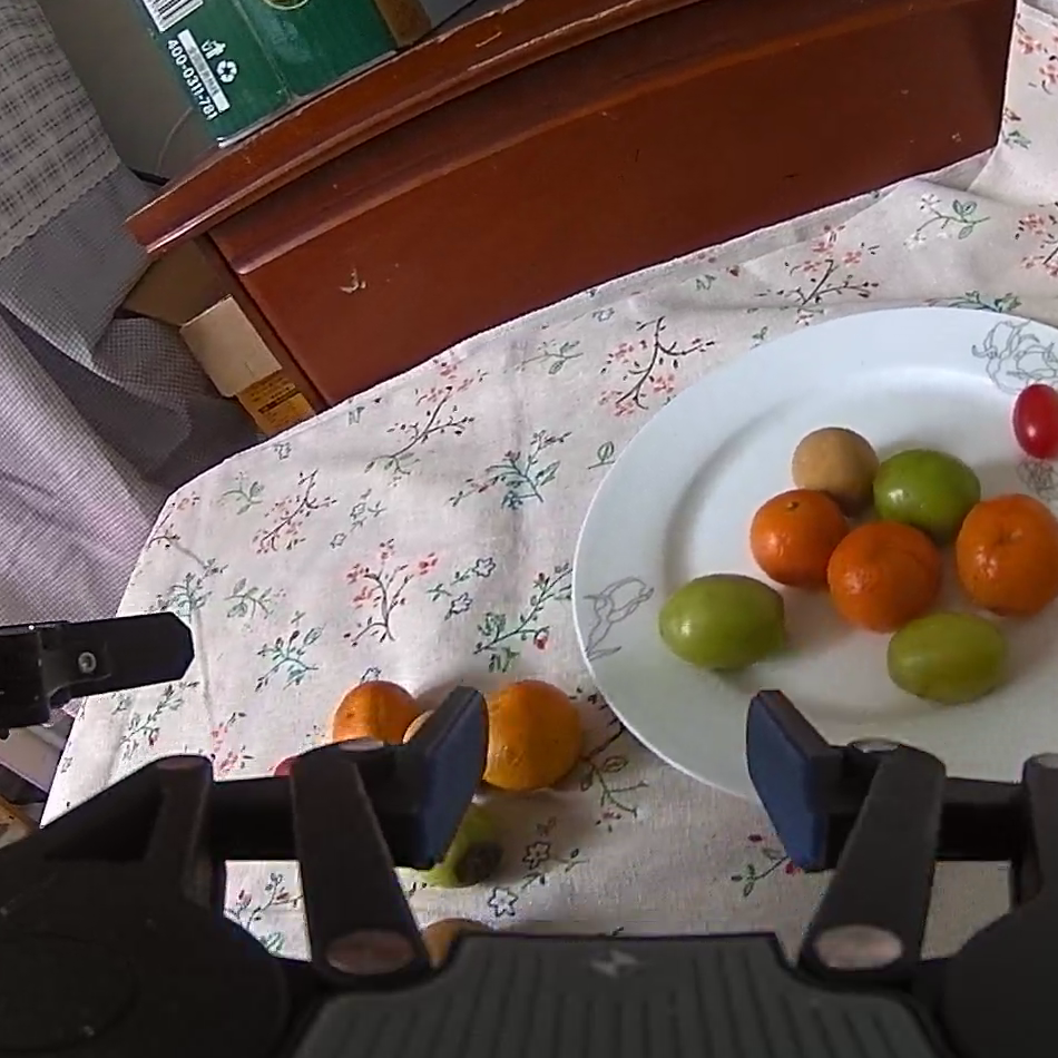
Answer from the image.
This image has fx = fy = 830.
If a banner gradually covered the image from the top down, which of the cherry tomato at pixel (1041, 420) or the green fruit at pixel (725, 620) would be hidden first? The cherry tomato
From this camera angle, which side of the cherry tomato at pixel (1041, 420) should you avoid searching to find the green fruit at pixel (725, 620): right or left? Right
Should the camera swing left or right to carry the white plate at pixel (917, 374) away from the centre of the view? Left
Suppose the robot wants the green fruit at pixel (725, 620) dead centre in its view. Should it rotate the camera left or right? Right
